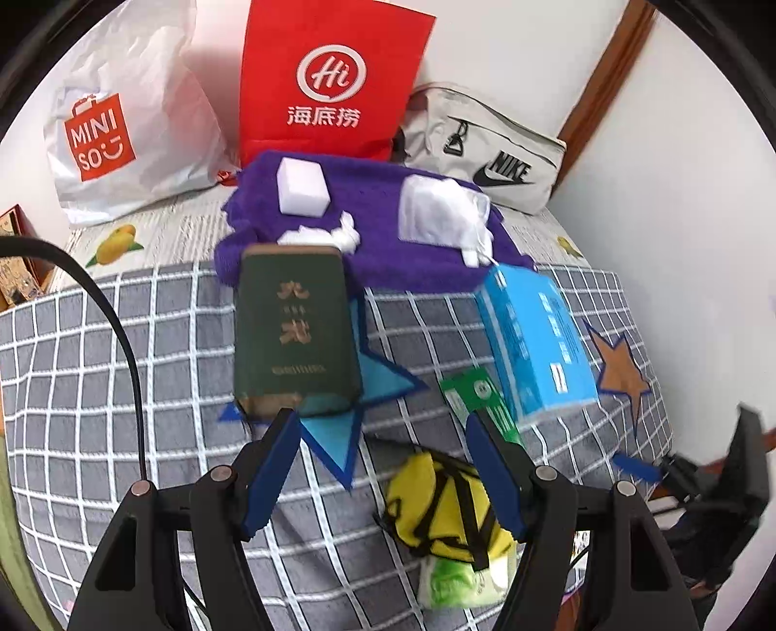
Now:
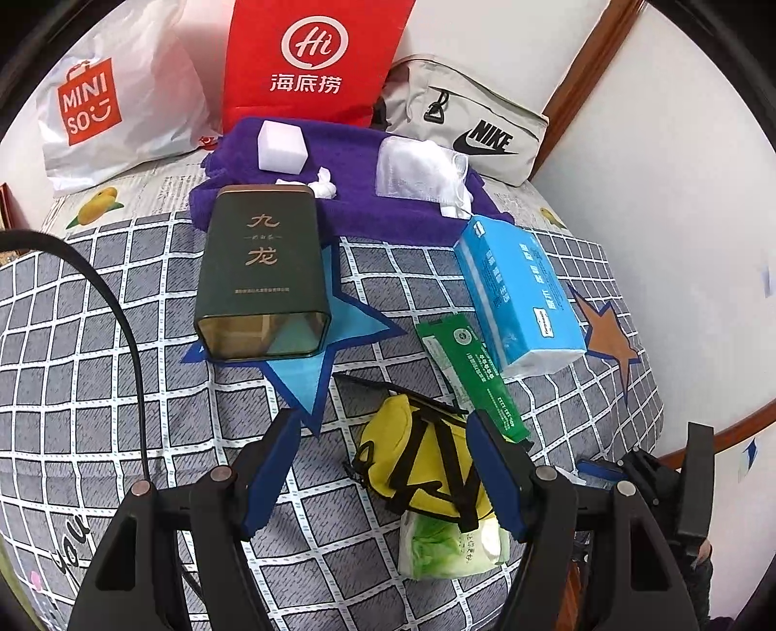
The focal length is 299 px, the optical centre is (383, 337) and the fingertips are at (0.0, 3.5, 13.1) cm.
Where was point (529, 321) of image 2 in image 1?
[546, 378]
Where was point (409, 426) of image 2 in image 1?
[433, 485]
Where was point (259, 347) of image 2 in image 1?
[293, 411]
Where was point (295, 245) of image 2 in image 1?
[324, 315]
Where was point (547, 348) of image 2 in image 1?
[561, 403]
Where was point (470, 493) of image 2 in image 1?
[484, 538]
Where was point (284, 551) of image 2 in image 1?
[319, 588]
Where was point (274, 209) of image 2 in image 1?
[302, 274]
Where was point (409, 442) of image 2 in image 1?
[432, 499]
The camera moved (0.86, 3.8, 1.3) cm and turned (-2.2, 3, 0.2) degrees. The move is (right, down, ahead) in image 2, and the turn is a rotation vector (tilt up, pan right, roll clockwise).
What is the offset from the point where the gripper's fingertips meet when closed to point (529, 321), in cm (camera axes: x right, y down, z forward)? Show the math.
In image 1: (546, 378)
Lens distortion: too large to triangulate
Depth ≈ 21.9 cm
Right of the camera ≈ 11.8 cm
Down from the camera ≈ -1.2 cm
From the fingertips = (right, down, depth) − fingertips = (11.8, -1.2, 21.9) − (0.0, 3.5, 13.1) = (11.8, -4.7, 8.8) cm
Between the fingers? no
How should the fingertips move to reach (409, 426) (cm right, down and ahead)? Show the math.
In image 1: (433, 485)
Lens distortion: too large to triangulate
Depth ≈ 17.0 cm
Right of the camera ≈ 1.6 cm
Down from the camera ≈ 5.3 cm
From the fingertips = (right, down, depth) − fingertips = (1.6, 5.3, 17.0) − (0.0, 3.5, 13.1) = (1.6, 1.8, 3.9) cm
Between the fingers? no
